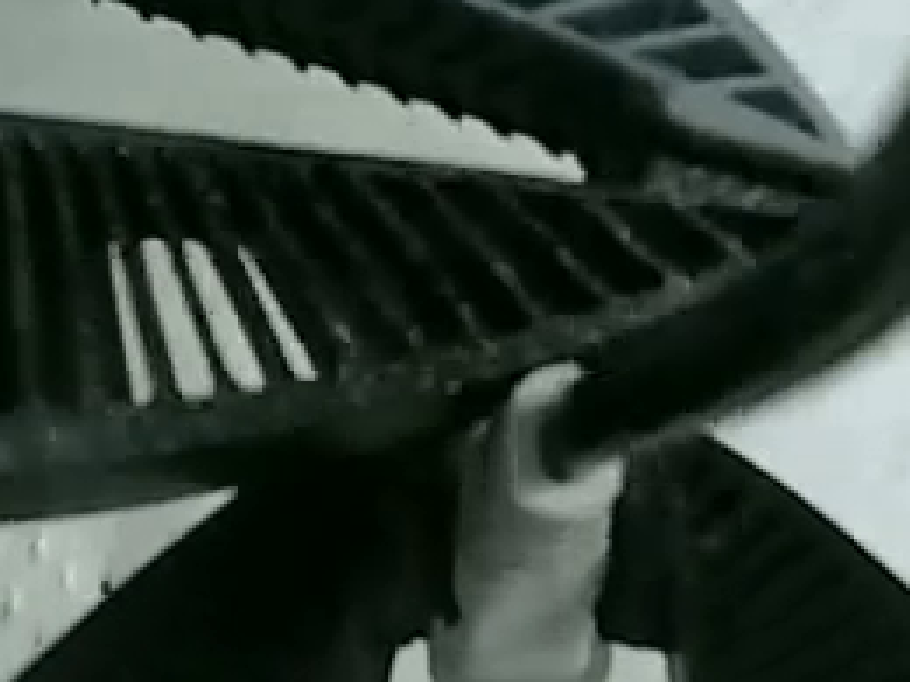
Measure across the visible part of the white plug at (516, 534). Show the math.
Actual span: about 1.2 cm
Opposite edges: (455, 529), (612, 543)
Span in pixels = sqrt((612 - 455)^2 + (543 - 529)^2) = 158 px
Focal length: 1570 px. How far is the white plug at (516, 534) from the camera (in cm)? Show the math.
Depth = focal length * actual span / span in pixels = 1570 * 1.2 / 158 = 11.9 cm
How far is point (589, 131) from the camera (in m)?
0.111
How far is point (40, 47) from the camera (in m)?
0.384
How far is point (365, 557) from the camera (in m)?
0.112
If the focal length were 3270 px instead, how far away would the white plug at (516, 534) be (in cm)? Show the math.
Depth = focal length * actual span / span in pixels = 3270 * 1.2 / 158 = 24.8 cm
